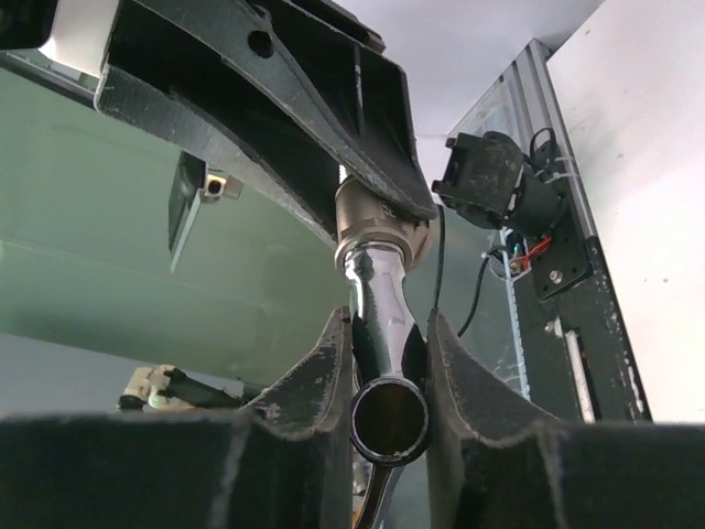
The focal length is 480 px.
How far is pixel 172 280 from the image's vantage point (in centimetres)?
169.9

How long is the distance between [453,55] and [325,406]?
73.0 centimetres

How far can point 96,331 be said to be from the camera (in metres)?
1.881

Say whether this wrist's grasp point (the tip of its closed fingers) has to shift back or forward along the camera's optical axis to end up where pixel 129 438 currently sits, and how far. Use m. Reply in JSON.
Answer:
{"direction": "back", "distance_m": 0.114}

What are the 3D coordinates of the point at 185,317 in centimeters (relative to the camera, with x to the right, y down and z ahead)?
(-61.1, 19.8, 182.3)

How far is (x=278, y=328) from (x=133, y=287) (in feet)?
1.701

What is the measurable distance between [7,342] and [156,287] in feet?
1.985

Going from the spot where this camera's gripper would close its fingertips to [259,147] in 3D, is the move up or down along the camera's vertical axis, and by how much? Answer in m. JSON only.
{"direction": "up", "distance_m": 0.061}

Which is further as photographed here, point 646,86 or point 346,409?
point 646,86

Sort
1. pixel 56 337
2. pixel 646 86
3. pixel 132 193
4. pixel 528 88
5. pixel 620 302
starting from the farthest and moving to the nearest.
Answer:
pixel 56 337
pixel 132 193
pixel 528 88
pixel 646 86
pixel 620 302

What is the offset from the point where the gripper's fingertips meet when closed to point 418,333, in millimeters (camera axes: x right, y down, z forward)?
(4, 1, -23)

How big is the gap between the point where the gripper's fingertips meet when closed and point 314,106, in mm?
75

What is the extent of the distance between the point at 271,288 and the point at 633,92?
1.394 m

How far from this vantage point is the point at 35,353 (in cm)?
183.3

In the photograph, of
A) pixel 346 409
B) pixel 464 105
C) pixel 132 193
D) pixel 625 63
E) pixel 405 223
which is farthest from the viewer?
pixel 132 193

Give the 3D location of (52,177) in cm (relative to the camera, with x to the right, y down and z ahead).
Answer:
(-86.3, -25.0, 145.8)

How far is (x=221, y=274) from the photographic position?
5.504 feet

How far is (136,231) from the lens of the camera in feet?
5.123

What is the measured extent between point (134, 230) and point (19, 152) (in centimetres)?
35.5

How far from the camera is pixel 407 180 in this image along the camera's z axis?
0.166 metres

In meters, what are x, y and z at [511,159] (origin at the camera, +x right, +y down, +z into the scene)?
(0.156, -0.103, 0.451)

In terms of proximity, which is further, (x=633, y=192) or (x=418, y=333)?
(x=633, y=192)

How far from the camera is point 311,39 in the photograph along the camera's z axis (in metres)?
0.180

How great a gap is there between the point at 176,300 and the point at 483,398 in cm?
180.7

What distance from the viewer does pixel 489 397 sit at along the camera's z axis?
0.261 ft

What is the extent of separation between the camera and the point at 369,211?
0.160m

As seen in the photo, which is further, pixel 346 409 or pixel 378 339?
pixel 378 339
